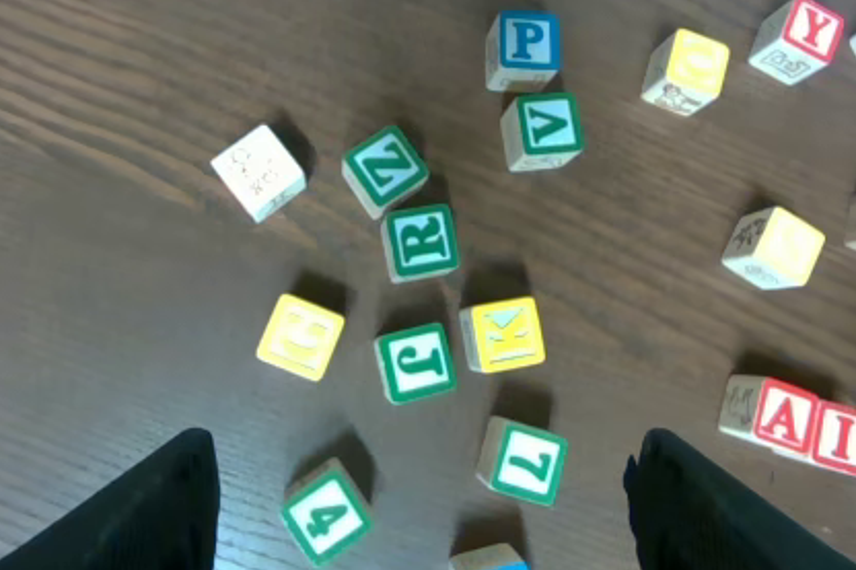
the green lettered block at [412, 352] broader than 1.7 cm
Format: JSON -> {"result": true}
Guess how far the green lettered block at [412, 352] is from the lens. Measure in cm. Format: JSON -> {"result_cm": 29.4}
